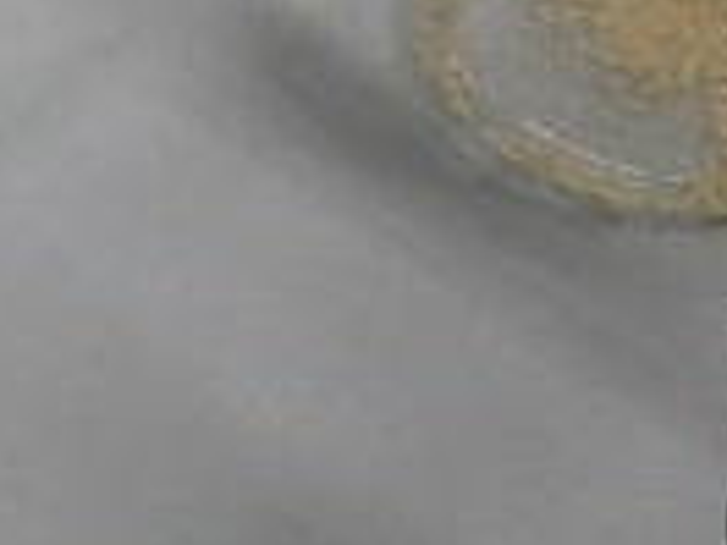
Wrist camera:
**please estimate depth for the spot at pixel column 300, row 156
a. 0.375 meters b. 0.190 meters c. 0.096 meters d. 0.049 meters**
b.

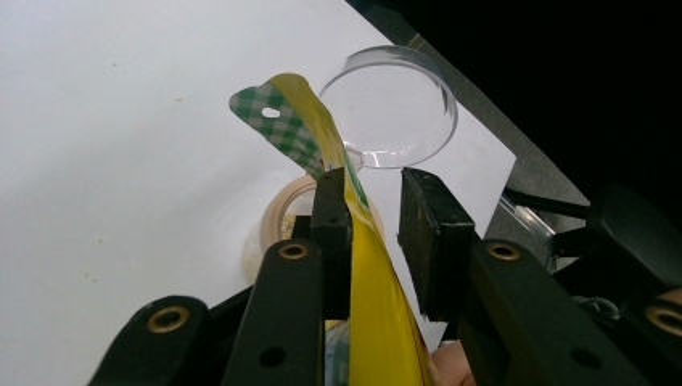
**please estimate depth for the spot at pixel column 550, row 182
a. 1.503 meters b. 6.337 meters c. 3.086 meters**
a.

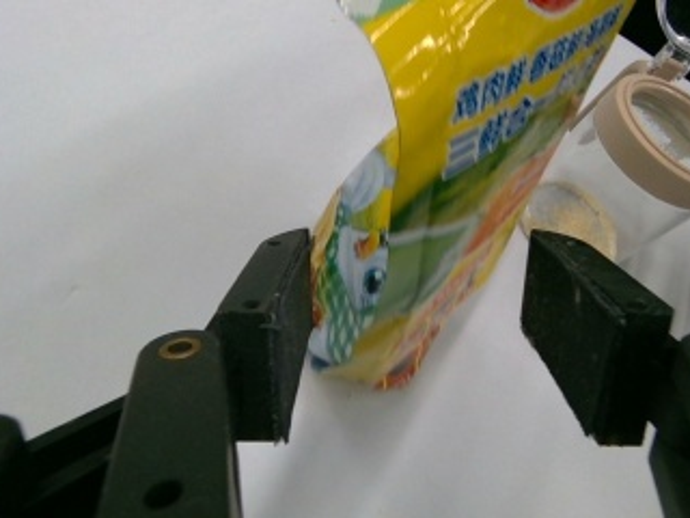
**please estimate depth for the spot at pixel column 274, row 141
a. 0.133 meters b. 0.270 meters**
b.

